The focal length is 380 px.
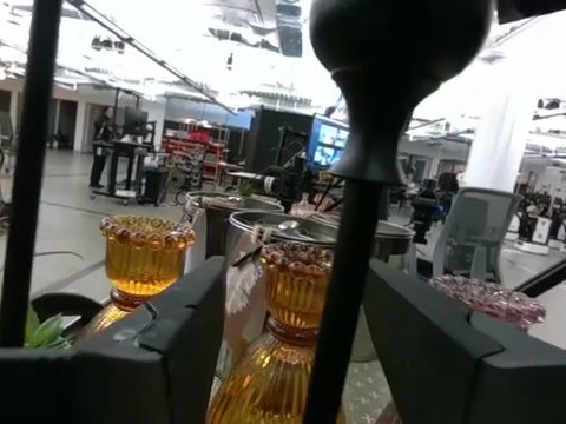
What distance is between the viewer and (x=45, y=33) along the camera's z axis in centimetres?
7.5

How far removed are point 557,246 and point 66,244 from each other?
615.7cm

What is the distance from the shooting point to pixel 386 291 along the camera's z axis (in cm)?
9.0

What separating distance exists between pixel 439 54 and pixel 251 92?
5.52m

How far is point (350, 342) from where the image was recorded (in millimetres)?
62

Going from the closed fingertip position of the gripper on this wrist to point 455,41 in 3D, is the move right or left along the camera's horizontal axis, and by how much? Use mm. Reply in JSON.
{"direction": "right", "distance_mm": 19}

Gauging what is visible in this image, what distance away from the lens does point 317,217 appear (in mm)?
269

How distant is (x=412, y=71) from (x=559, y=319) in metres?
4.37

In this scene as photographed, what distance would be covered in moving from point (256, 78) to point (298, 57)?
0.63 m

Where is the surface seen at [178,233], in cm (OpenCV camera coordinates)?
(-4.5, 0.9, 16.1)

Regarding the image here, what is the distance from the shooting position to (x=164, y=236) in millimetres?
156

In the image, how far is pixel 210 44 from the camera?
5.20 meters

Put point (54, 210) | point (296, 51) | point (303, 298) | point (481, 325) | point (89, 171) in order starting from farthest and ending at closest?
point (89, 171) → point (296, 51) → point (54, 210) → point (303, 298) → point (481, 325)

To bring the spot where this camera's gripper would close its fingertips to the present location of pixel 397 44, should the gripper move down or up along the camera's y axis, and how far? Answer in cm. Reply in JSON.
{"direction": "up", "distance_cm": 4.2}

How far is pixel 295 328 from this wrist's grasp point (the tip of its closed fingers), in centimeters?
5.1

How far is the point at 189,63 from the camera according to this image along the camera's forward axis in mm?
5254

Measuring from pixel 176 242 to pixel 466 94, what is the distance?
5397mm

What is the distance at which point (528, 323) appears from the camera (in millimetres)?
137

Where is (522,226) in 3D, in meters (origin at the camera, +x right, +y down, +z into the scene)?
(3.323, 0.207, 5.470)

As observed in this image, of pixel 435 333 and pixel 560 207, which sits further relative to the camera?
pixel 560 207

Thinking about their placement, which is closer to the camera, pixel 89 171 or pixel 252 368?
pixel 252 368

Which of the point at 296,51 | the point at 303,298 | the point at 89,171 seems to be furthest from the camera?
the point at 89,171

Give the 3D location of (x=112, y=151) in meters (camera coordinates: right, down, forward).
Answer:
(-2.507, -0.891, 5.469)

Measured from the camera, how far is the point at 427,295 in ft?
0.27

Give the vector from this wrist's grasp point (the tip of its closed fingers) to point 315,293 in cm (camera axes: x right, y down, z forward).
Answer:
(0.9, 1.2, 3.9)

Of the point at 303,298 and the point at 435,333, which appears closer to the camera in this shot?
the point at 435,333

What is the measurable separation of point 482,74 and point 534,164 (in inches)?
62.00
